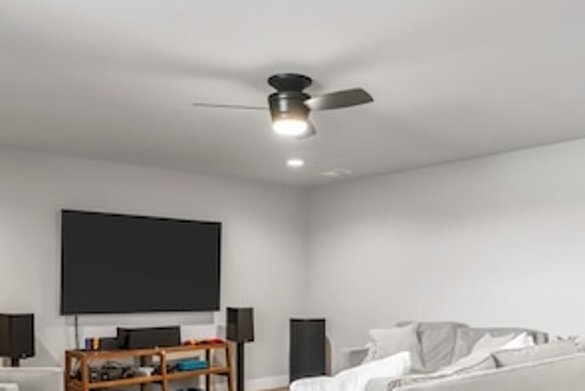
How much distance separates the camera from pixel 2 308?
559 cm

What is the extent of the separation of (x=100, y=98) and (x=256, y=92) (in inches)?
39.5

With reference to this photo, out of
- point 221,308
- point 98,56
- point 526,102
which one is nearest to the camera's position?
point 98,56

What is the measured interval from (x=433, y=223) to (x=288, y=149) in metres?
1.68

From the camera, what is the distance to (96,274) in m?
6.11

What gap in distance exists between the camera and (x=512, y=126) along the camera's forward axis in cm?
501

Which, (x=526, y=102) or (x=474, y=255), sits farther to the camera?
(x=474, y=255)

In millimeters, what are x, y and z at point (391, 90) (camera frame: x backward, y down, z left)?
(-4131, -623, -604)

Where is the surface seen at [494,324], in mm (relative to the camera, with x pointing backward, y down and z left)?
(-5792, 1154, -1803)

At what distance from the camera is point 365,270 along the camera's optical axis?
23.3 feet

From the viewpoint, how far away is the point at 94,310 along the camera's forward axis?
6065mm

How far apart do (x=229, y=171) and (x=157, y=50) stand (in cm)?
343

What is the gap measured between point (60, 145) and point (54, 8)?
2880 millimetres

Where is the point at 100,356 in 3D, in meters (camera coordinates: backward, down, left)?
(-5.62, 1.39, 1.66)

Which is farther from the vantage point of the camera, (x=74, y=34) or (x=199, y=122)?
(x=199, y=122)

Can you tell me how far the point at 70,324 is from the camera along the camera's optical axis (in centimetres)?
597

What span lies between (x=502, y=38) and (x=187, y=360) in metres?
4.38

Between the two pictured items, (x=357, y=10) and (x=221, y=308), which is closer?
(x=357, y=10)

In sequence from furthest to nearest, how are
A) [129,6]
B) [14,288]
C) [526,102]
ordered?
[14,288] → [526,102] → [129,6]

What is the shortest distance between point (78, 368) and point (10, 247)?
1.19 m

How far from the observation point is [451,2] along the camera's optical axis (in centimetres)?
292

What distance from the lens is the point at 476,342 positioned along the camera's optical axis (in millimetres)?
5264

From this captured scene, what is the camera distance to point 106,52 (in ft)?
11.5
